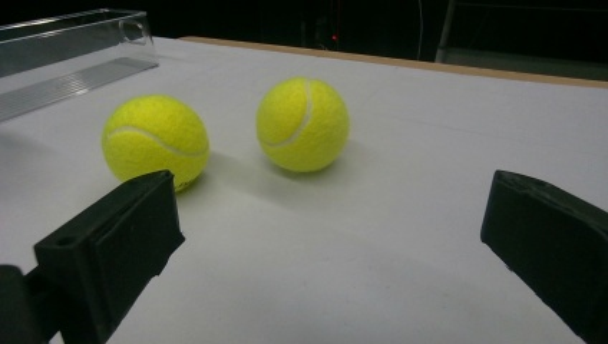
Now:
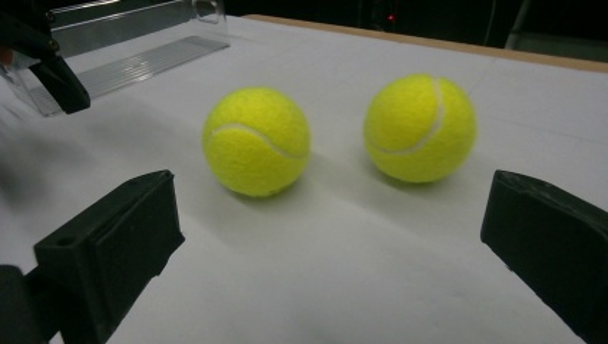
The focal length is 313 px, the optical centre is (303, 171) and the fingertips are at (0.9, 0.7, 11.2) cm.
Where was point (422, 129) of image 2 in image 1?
[295, 122]
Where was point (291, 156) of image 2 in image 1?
[183, 154]
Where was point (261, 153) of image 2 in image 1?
[152, 152]
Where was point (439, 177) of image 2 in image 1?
[322, 164]
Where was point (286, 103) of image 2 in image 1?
[177, 108]
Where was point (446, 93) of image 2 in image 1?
[315, 91]
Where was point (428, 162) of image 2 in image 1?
[304, 150]
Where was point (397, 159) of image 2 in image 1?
[280, 150]
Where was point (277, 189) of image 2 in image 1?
[178, 186]
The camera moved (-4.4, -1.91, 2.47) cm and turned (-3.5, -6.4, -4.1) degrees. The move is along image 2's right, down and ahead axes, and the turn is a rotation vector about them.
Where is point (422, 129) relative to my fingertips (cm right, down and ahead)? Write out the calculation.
In image 1: (295, 122)
Lens distortion: small
Corrected for the turn = (295, 122) rotated by (3.5, 6.4, 4.1) degrees = (334, 103)
Parallax in x = 334 - 422 = -88 px
Pixels from centre = 334 - 303 = 31 px
Depth = (focal length × move right - pixels from centre × move ahead) / parallax = (313 × (-4.4) - 31 × 2.47) / (-88) = (-1377.2 - 76.57) / (-88) = -1453.77 / (-88) = 16.5 cm
Right of the camera = (x - centre x) × depth / focal length = (422 - 303) × 16.5 / 313 = 6.3 cm
Down from the camera = (y - centre y) × depth / focal length = (129 - 171) × 16.5 / 313 = -2.2 cm
Offset = (right, down, depth) - fingertips = (6.3, -2.2, 16.5) - (0.9, 0.7, 11.2) = (5.4, -2.9, 5.3) cm
Between the fingers? no
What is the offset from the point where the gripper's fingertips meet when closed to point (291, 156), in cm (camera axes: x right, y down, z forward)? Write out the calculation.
In image 1: (183, 154)
Lens distortion: small
Corrected for the turn = (183, 154) rotated by (3.5, 6.4, 4.1) degrees = (223, 129)
Parallax in x = 223 - 291 = -68 px
Pixels from centre = 223 - 303 = -80 px
Depth = (focal length × move right - pixels from centre × move ahead) / parallax = (313 × (-4.4) - (-80) × 2.47) / (-68) = (-1377.2 - (-197.6)) / (-68) = -1179.6 / (-68) = 17.3 cm
Right of the camera = (x - centre x) × depth / focal length = (291 - 303) × 17.3 / 313 = -0.7 cm
Down from the camera = (y - centre y) × depth / focal length = (156 - 171) × 17.3 / 313 = -0.8 cm
Offset = (right, down, depth) - fingertips = (-0.7, -0.8, 17.3) - (0.9, 0.7, 11.2) = (-1.6, -1.5, 6.1) cm
Between the fingers? no
